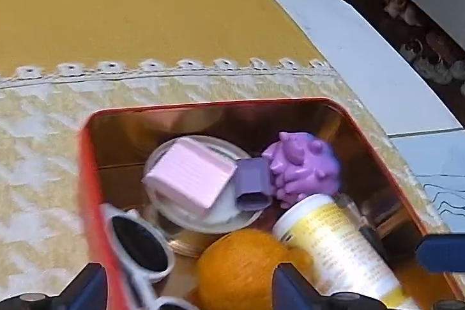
**Tapping the purple spiky toy on its right edge sends it which way, toward the centre or away from the centre of the image?**
Toward the centre.

**To lose sight of the purple spiky toy as quickly as possible by panning, which way should the camera go, left or right?**
Left.

